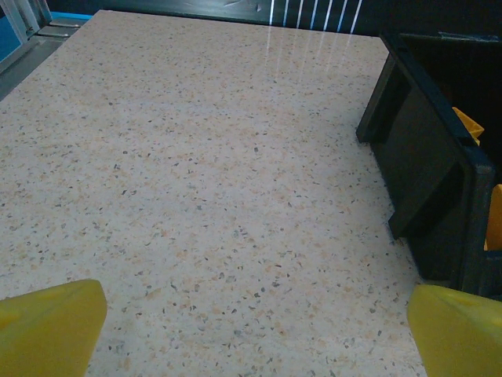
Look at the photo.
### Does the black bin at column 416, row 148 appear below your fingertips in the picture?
no

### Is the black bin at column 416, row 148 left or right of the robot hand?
right

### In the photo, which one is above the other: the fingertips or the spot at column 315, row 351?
the fingertips

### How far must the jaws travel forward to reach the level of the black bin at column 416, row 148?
about 10.5 cm

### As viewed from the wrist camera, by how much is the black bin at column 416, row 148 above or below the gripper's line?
1.2 cm up

